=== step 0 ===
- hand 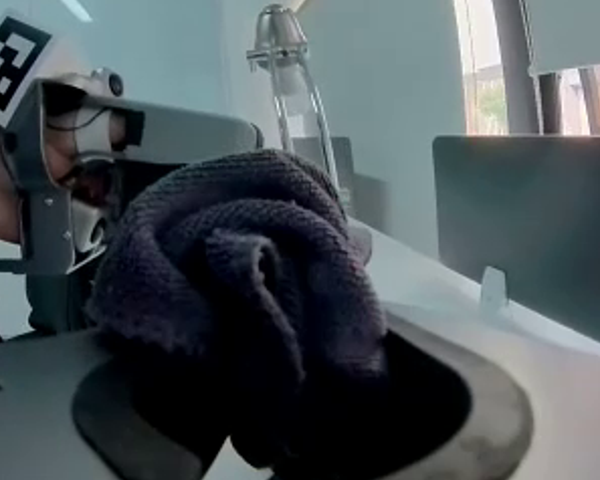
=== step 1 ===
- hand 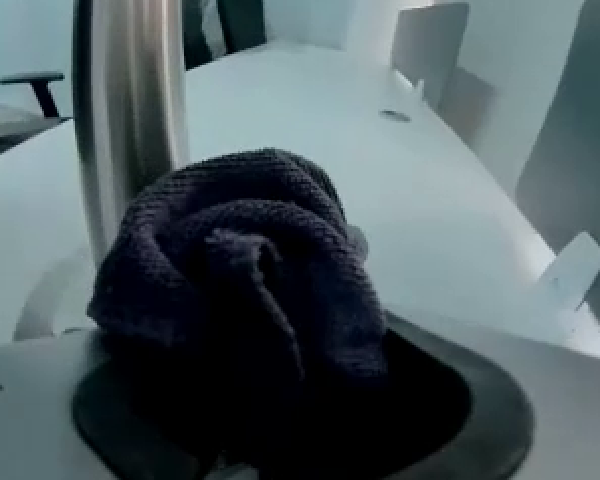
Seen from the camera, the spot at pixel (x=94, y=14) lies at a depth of 63 millimeters.
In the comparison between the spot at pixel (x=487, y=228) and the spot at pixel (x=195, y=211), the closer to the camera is the spot at pixel (x=195, y=211).
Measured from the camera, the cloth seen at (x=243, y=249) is 74 millimeters away.
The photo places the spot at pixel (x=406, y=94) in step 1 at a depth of 756 millimeters.
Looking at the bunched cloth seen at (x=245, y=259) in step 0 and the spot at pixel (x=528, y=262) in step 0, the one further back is the spot at pixel (x=528, y=262) in step 0.
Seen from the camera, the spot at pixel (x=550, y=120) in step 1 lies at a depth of 238 millimeters.
